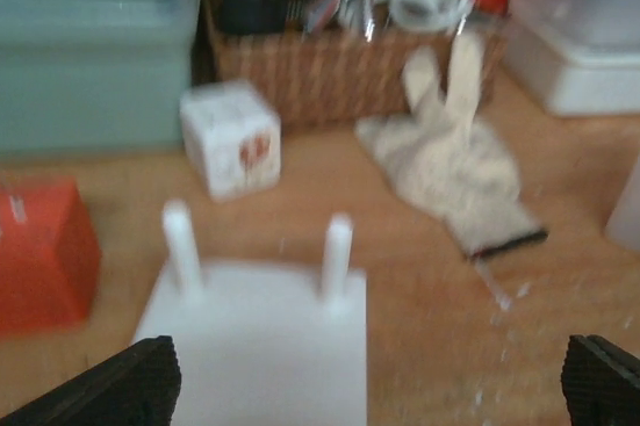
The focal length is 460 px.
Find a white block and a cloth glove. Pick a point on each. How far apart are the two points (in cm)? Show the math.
White block: at (231, 124), depth ≈ 31.0 cm
Cloth glove: at (445, 161), depth ≈ 36.5 cm
Gap in the image plane ≈ 15.7 cm
Depth gap = 36.5 − 31.0 = 5.5 cm
Total distance = √(gap in the image plane² + depth gap²) = √(15.7² + 5.5²) = 16.6 cm
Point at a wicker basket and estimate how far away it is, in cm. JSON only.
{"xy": [331, 77], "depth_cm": 37.3}
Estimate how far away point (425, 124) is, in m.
0.392
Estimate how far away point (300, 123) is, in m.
0.393
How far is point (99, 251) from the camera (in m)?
0.279
